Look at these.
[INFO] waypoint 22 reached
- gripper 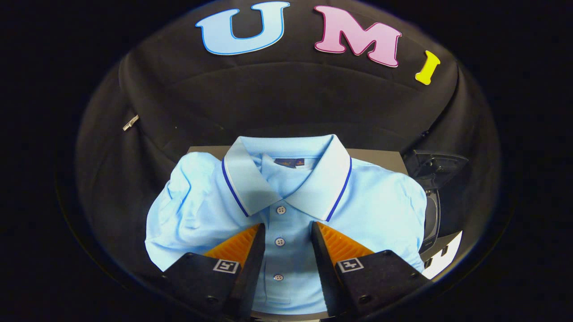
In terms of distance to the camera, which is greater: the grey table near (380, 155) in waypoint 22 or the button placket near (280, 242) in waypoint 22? the grey table
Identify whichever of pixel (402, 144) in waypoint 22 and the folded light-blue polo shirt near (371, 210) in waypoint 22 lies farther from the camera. pixel (402, 144) in waypoint 22
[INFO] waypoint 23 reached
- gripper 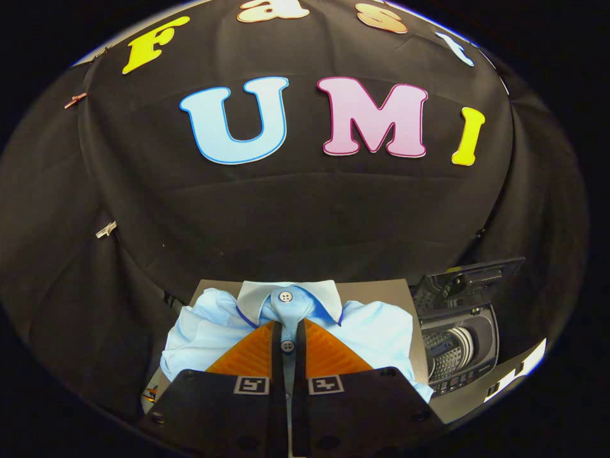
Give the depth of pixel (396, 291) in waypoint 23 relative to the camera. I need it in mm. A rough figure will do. around 311mm
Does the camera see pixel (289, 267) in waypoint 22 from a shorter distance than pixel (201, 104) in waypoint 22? yep
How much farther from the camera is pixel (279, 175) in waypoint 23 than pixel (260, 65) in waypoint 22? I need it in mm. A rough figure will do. 239mm
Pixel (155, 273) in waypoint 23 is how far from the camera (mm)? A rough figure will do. around 822mm
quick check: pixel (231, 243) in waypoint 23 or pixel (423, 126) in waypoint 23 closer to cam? pixel (423, 126) in waypoint 23
